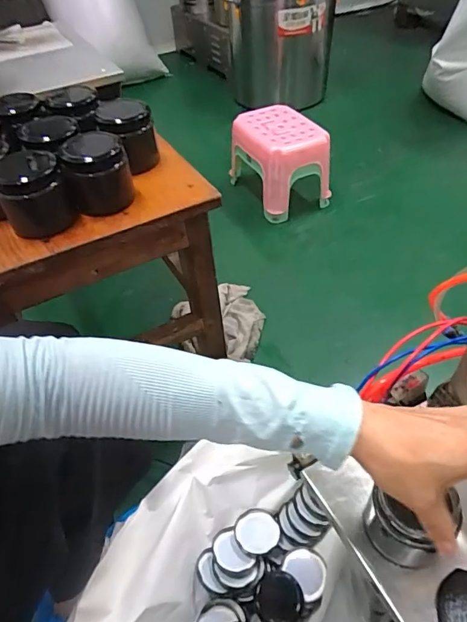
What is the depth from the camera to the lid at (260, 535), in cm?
64.3
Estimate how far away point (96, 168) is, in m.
0.449
